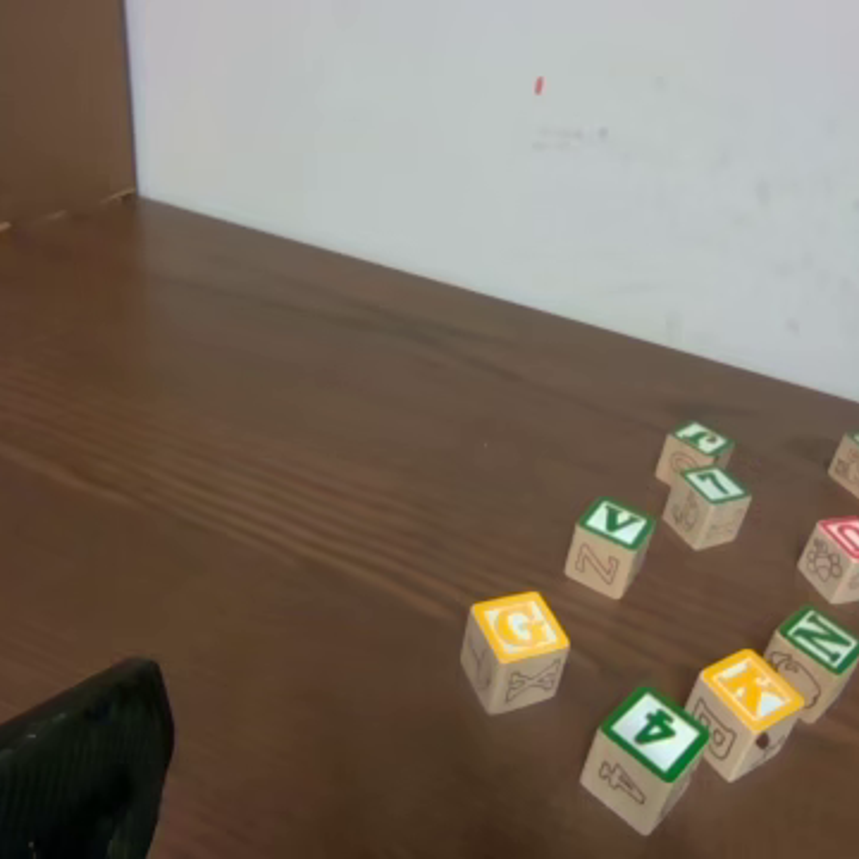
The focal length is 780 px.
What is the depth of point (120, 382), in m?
0.437
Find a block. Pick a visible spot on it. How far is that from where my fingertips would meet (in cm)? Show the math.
Where the fingertips would meet: at (529, 704), depth ~ 9.5 cm
Block: at (652, 738), depth ~ 26.2 cm
Forward = object depth - fingertip depth = 26.2 - 9.5 = 16.7 cm
Right of the fingertips ~ 4.0 cm
Down from the fingertips ~ 7.1 cm
Straight-line distance = sqrt(forward**2 + right**2 + down**2) = sqrt(16.7**2 + 4.0**2 + 7.1**2) = 18.6 cm
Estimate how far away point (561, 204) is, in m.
0.598
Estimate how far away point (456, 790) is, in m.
0.265
